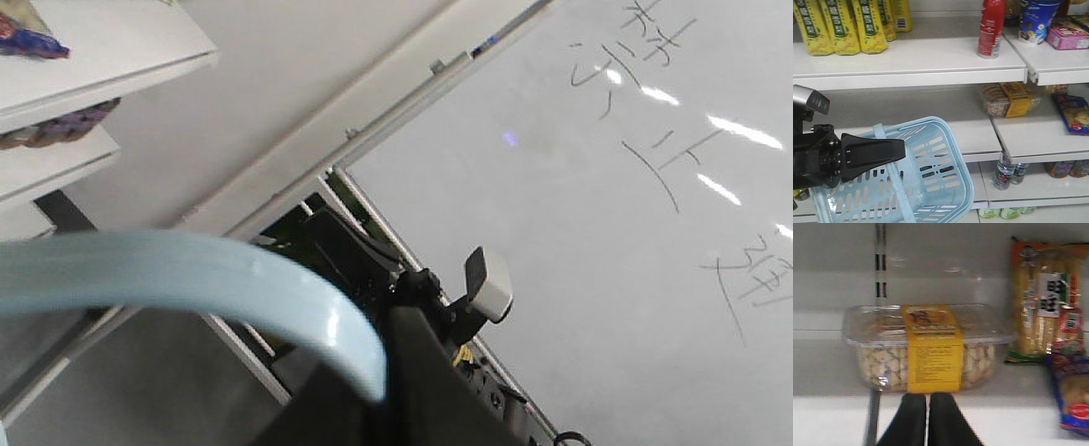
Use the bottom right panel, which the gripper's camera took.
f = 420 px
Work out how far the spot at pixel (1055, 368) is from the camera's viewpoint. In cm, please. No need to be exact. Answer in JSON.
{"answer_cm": 62}
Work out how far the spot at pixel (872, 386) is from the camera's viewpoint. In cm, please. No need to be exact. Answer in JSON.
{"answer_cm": 58}
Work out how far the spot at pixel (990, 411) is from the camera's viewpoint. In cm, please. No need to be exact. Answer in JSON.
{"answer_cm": 55}
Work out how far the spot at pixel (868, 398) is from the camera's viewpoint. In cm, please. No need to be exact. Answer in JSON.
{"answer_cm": 57}
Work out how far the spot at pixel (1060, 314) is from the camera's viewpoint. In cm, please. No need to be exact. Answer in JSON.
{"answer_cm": 68}
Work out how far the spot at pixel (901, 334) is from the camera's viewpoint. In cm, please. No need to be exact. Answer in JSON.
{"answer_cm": 55}
